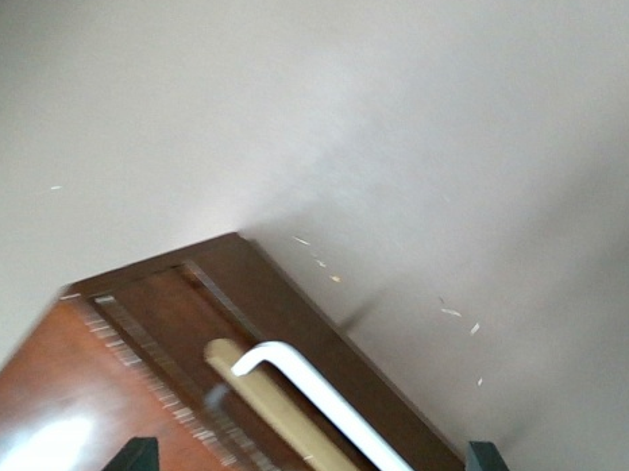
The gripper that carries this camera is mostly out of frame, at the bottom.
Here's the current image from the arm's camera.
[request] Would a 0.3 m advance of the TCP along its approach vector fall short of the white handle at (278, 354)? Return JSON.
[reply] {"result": false}
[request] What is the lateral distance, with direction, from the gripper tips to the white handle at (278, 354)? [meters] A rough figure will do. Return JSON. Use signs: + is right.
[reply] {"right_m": -0.03}
